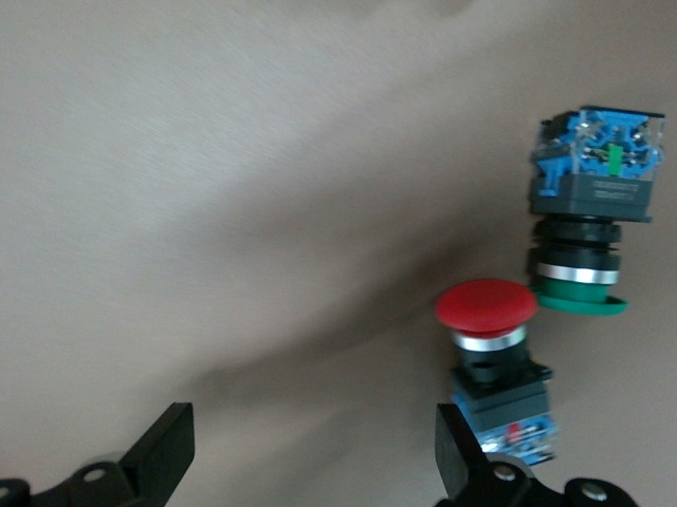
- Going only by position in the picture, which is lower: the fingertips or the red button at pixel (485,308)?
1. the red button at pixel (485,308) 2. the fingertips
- 2
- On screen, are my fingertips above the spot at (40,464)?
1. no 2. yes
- 2
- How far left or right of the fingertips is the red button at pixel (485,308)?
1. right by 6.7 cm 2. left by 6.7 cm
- 1
